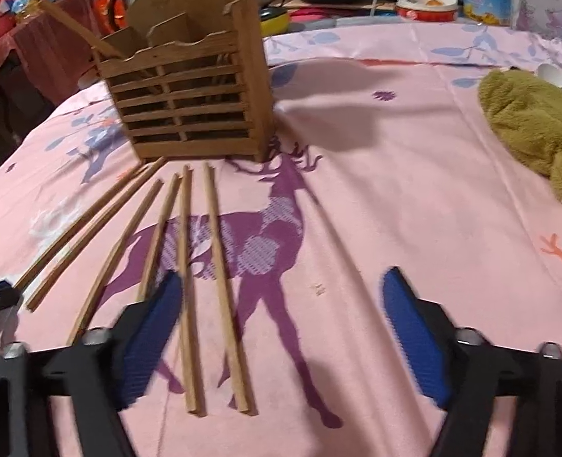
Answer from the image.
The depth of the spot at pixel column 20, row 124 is 67in.
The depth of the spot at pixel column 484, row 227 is 7in.
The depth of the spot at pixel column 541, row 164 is 7in.
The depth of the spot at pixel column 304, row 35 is 18in.
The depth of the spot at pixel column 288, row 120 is 12in.
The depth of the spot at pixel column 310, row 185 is 9in.
